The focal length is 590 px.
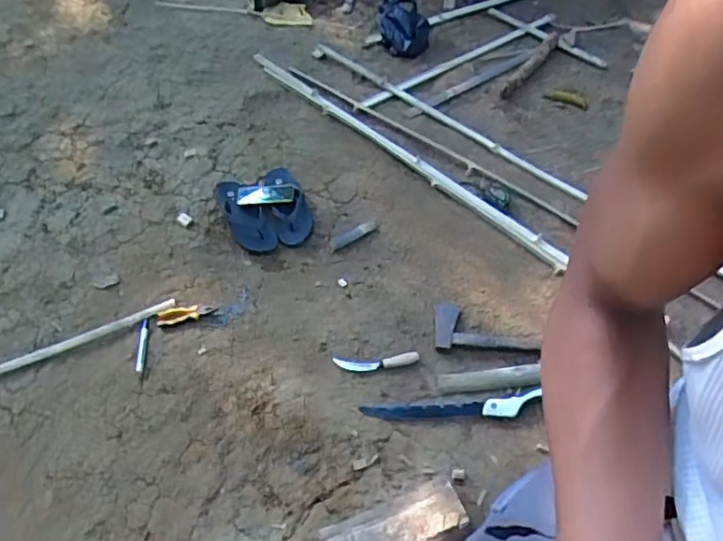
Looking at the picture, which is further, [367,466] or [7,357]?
[7,357]

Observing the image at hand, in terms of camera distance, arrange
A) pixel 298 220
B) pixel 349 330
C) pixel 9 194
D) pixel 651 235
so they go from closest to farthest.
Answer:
1. pixel 651 235
2. pixel 349 330
3. pixel 298 220
4. pixel 9 194

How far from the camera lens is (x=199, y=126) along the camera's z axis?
1.97 metres

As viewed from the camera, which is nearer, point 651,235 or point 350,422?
point 651,235

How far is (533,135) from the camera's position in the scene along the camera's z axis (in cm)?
185.3

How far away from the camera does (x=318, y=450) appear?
136.4 cm

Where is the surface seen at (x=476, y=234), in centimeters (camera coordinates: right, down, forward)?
(31.4, -10.1, 161.0)

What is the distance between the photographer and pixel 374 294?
1.55 metres

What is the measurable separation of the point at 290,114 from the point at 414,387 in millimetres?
1051

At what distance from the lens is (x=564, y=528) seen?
1.245 ft

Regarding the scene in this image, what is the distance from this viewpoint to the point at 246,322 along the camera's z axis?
1542 millimetres

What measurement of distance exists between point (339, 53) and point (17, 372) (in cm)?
144.2

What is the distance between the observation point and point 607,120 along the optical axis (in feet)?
6.04

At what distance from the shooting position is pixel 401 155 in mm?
1794

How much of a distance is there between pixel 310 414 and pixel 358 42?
1382 mm

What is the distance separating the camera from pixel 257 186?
5.828ft

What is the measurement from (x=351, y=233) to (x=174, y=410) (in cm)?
64.9

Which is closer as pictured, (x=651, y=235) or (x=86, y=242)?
(x=651, y=235)

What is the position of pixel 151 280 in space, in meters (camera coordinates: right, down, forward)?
(-0.588, 0.027, 1.646)

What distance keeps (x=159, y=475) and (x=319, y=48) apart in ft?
5.00

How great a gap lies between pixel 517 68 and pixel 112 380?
159.0cm

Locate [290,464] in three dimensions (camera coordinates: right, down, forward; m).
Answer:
(-0.160, 0.435, 1.354)

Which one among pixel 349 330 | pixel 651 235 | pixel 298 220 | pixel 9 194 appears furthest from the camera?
pixel 9 194
